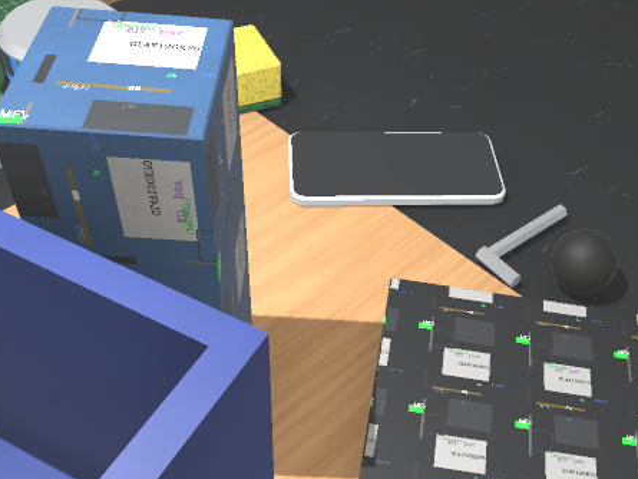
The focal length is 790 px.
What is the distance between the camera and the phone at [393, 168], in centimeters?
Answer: 54.1cm
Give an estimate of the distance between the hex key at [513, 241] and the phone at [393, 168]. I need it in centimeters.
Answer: 9.9cm
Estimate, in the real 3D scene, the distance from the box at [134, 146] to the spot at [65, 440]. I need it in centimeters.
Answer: 15.9cm
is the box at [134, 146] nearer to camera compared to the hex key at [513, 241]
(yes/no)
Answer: Yes
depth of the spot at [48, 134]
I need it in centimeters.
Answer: 26.0cm
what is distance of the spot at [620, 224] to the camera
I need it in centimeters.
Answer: 52.5cm
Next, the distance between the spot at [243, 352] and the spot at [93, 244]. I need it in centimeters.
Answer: 9.2cm
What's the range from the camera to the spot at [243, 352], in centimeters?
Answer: 23.3cm
